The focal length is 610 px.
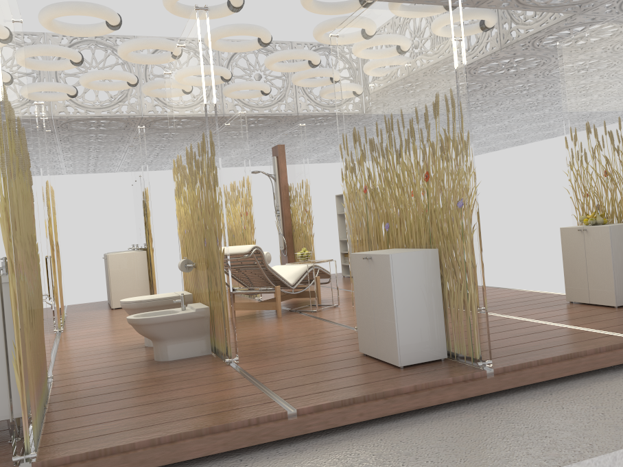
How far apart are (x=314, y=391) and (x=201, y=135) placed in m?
2.13

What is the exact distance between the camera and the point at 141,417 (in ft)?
10.8

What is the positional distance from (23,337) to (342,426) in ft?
5.51

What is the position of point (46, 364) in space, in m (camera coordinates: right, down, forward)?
(-1.68, 0.83, 3.90)

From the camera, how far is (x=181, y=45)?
503 cm

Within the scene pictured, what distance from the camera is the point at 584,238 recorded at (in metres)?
5.54

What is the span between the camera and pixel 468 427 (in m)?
3.14

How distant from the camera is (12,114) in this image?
3.06 m

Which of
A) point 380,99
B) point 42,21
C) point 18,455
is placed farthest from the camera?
point 42,21

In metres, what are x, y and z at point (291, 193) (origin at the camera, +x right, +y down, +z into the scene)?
(-0.35, -0.68, 10.42)

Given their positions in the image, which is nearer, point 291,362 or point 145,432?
point 145,432

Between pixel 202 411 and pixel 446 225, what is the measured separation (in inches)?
72.4

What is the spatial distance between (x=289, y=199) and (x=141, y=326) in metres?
6.04

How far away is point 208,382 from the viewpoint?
3926 millimetres

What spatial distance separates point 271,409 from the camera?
3.23 metres

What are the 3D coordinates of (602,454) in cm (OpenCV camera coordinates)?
(128, 97, 266)

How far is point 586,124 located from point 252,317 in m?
3.98

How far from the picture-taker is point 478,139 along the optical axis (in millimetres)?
15369

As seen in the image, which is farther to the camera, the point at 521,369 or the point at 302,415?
the point at 521,369

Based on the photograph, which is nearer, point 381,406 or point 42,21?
point 381,406

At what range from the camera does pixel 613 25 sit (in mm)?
5462

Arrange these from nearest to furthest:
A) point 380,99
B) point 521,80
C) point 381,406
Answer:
1. point 381,406
2. point 380,99
3. point 521,80

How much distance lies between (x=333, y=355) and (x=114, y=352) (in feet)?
6.94
